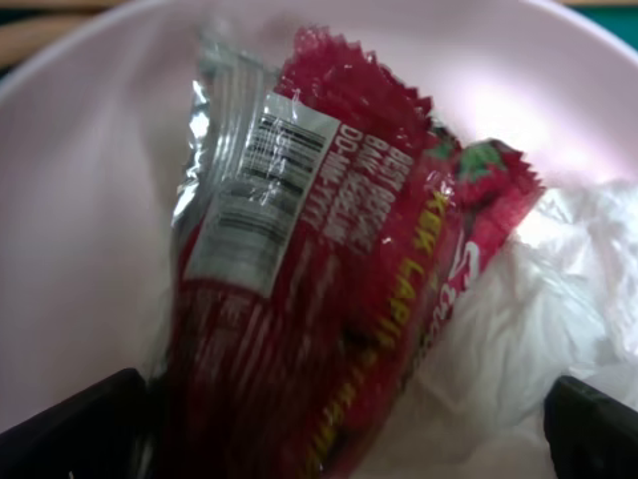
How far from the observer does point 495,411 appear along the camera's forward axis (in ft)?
0.262

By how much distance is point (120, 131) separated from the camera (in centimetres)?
8.3

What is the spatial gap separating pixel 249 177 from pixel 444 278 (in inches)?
1.48

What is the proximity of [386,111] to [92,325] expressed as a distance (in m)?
0.080

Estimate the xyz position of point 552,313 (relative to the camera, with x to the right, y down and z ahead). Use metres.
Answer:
(0.045, 0.014, 0.081)

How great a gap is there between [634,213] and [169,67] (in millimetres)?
95

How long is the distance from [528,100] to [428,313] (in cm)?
4.6

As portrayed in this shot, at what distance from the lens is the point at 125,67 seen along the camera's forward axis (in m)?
0.076

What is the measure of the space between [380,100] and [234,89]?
0.024 m

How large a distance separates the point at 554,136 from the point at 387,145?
40 millimetres

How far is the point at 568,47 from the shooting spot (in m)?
0.071

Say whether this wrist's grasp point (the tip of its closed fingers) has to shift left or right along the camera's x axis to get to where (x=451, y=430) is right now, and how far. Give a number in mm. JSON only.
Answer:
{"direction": "right", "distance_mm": 20}

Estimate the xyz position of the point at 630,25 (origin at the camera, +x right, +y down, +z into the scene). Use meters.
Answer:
(0.066, -0.045, 0.087)

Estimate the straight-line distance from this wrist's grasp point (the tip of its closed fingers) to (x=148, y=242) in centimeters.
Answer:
5.4

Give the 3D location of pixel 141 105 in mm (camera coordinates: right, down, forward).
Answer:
(-32, -24, 81)

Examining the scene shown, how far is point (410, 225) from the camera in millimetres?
70

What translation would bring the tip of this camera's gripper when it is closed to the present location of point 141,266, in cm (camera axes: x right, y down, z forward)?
(-4.5, -2.8, 0.3)

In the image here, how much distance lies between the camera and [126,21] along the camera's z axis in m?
0.072

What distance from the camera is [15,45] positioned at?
3.30 inches

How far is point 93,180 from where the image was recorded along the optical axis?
0.284 ft

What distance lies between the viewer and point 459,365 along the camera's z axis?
0.266ft
